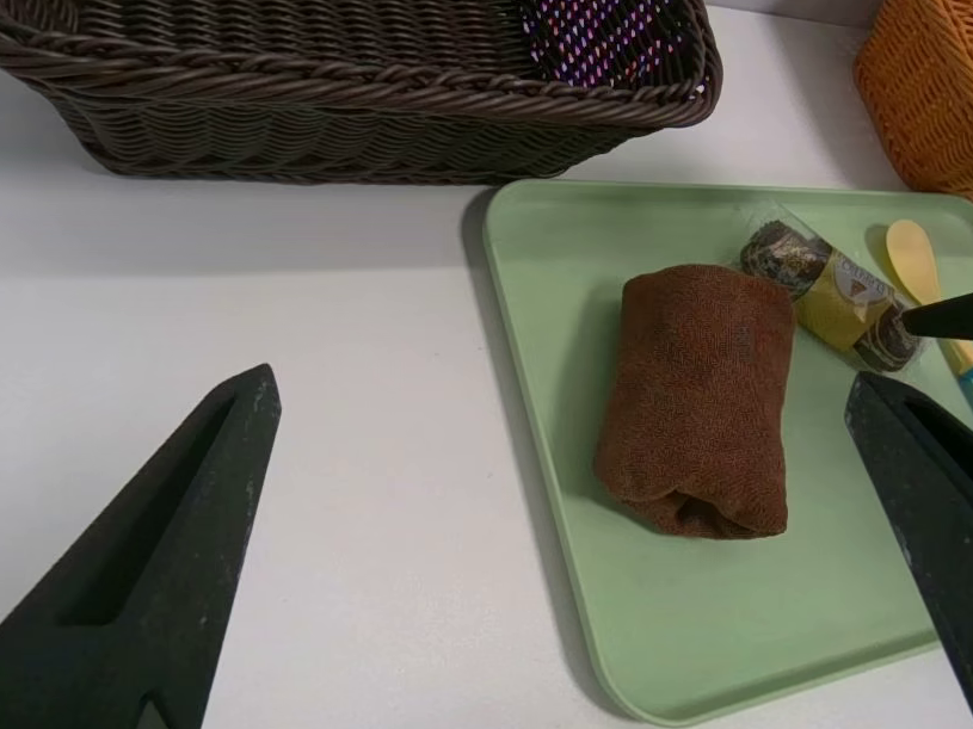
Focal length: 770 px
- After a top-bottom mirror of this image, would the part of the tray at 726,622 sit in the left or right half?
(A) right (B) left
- A
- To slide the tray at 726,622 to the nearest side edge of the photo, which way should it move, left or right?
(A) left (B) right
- B
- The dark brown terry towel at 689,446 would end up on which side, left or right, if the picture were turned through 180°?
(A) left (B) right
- A
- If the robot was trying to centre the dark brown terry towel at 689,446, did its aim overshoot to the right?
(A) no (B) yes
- A
